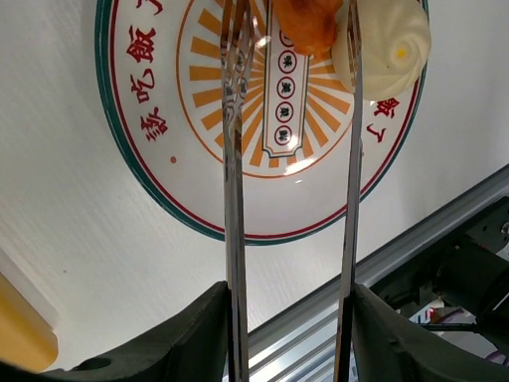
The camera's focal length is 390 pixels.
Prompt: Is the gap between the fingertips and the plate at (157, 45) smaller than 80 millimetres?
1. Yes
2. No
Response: 2

